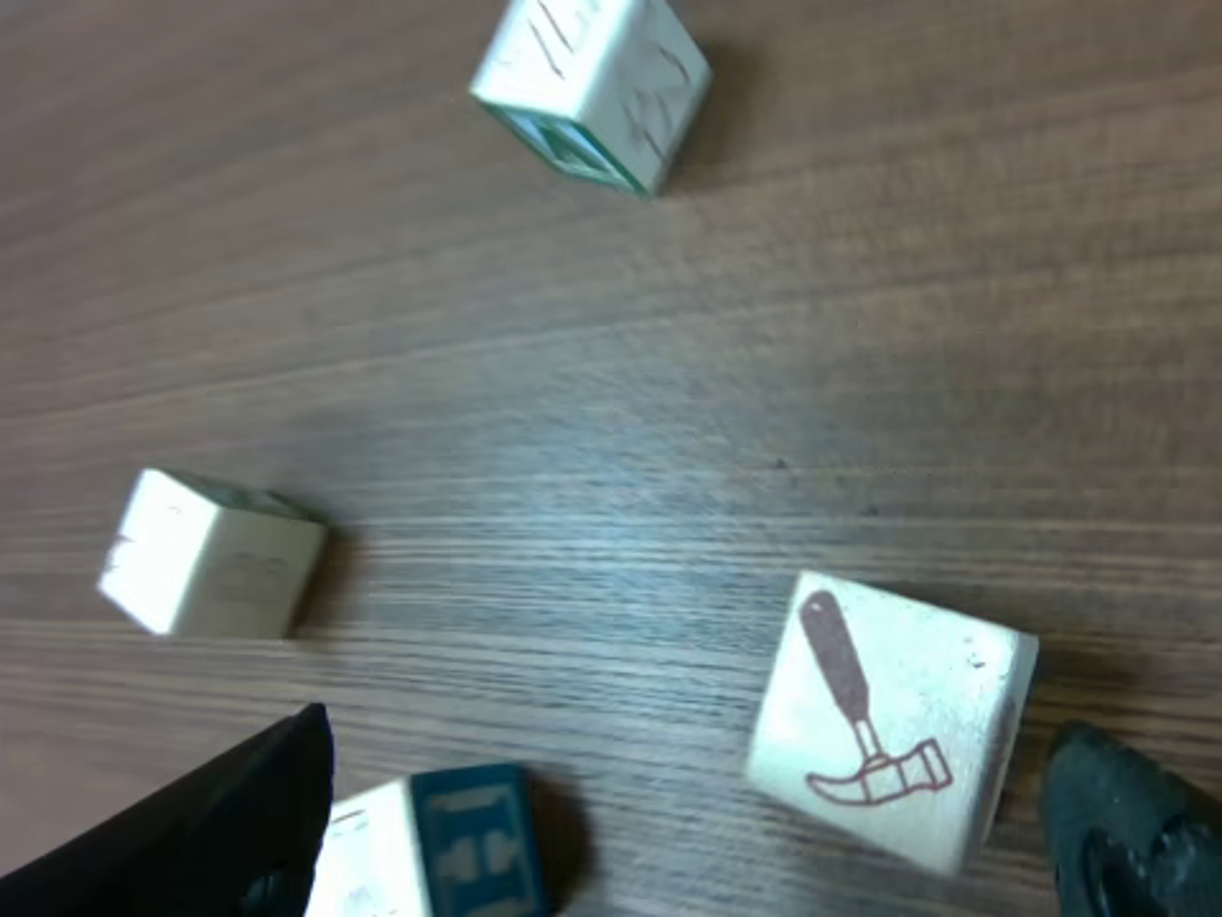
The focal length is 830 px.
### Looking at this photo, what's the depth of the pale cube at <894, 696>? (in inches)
approximately 4.1 in

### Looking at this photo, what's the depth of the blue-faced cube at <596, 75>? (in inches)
approximately 6.0 in

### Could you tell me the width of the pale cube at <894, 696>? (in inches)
approximately 1.2 in

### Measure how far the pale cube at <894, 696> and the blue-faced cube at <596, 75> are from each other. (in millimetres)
approximately 119 mm

